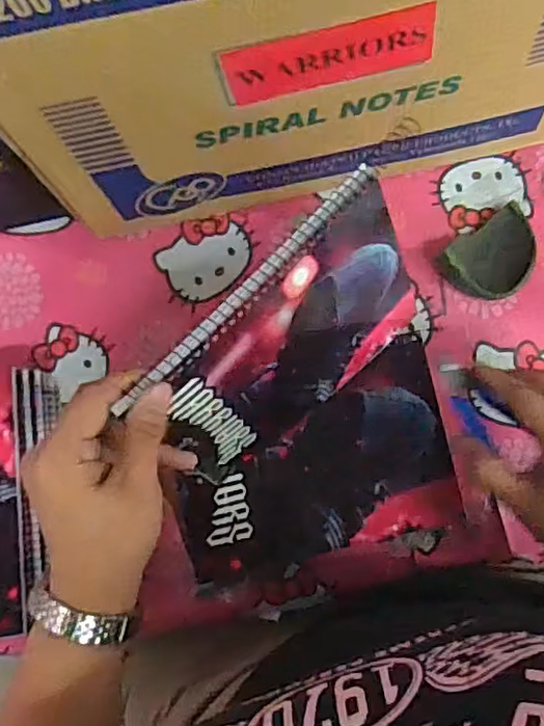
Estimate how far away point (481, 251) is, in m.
0.531
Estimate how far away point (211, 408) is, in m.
0.406
